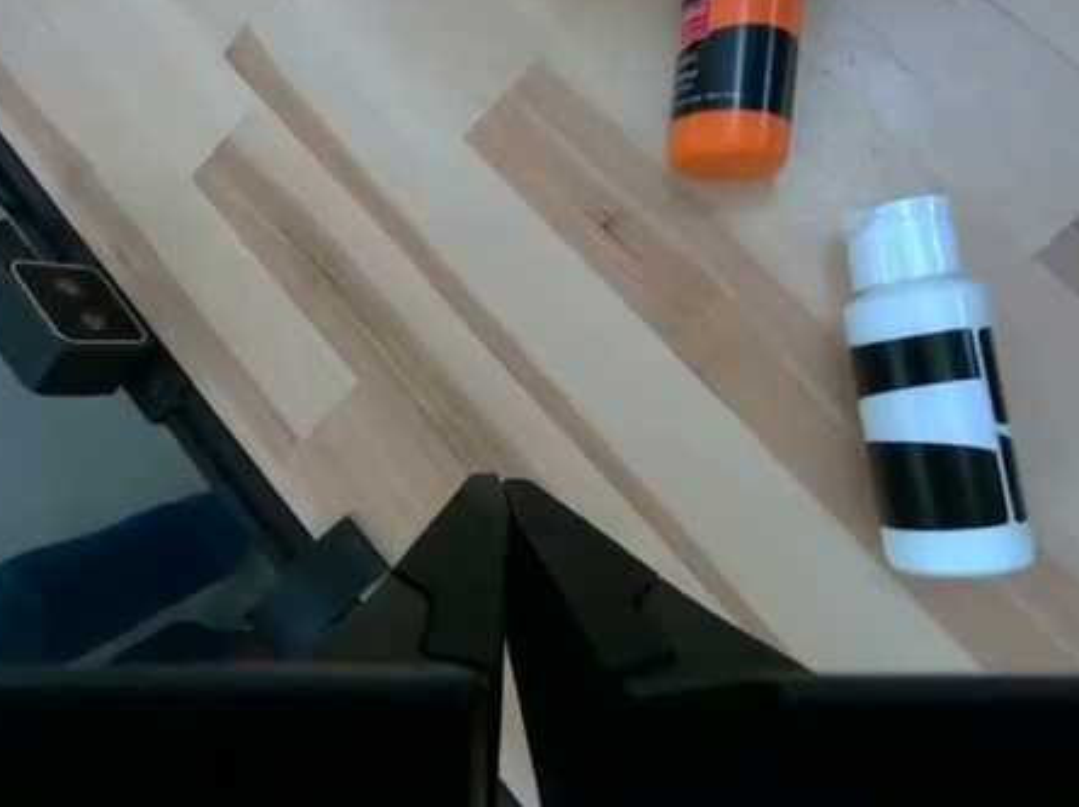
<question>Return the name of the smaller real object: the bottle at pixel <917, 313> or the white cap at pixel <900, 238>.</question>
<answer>the white cap</answer>
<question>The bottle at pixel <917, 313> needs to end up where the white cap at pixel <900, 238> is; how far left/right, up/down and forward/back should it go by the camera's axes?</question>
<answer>left: 0.2 centimeters; up: 2.0 centimeters; forward: 0.4 centimeters</answer>
